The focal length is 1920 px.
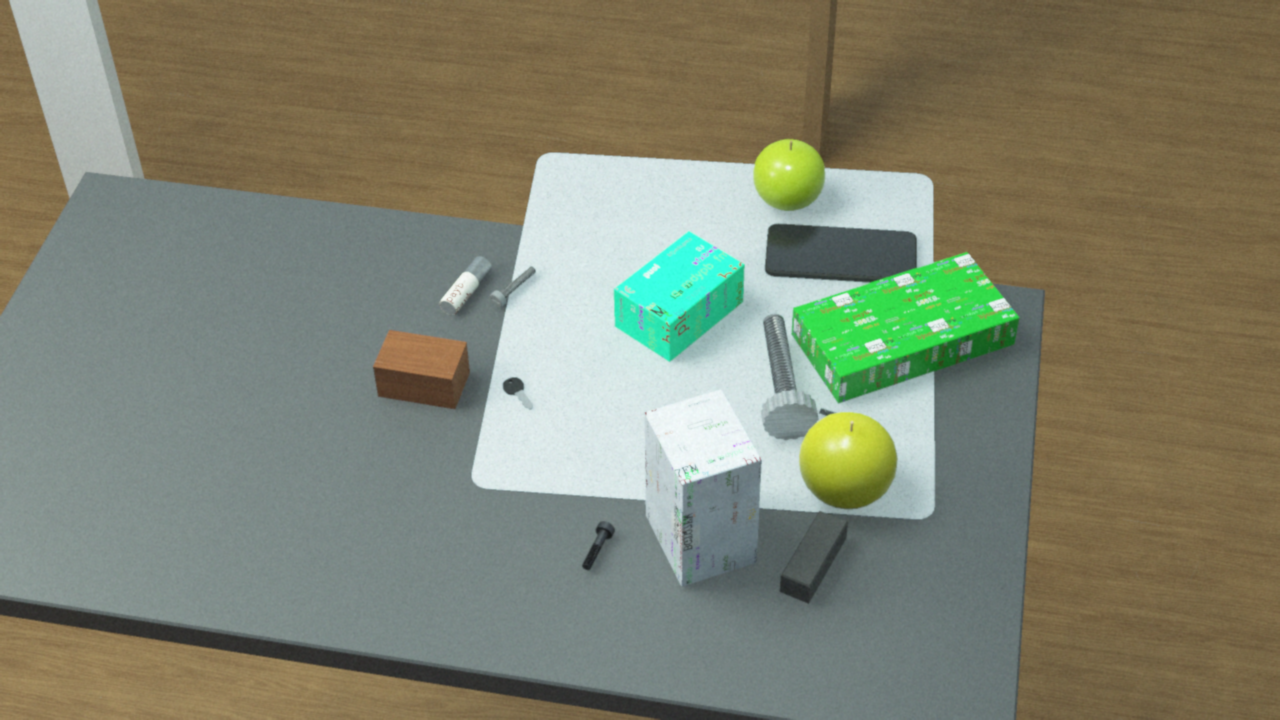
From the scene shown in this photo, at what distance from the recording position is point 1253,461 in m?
2.852

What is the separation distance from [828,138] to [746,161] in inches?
6.23

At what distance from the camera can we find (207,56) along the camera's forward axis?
3553mm

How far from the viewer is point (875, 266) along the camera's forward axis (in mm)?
1784

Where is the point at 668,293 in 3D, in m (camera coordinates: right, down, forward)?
(0.025, -0.059, 1.704)

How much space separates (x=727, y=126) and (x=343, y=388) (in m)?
1.804

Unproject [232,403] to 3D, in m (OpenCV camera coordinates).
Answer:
(-0.359, 0.038, 1.688)

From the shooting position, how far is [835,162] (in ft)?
10.916

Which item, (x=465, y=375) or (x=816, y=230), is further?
(x=816, y=230)

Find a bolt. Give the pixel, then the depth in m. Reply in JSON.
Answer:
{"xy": [786, 400], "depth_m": 1.617}

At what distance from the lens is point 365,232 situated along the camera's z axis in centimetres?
183.8

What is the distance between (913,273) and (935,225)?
59.24 inches

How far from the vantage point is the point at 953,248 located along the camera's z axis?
10.418 feet

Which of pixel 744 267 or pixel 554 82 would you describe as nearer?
pixel 744 267

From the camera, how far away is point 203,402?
1689 mm

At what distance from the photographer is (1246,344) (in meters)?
3.017

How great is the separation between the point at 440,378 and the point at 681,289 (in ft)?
0.754

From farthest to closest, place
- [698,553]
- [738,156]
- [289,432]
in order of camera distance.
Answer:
1. [738,156]
2. [289,432]
3. [698,553]

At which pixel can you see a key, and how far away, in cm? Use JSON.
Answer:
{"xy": [517, 391], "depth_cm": 168.7}
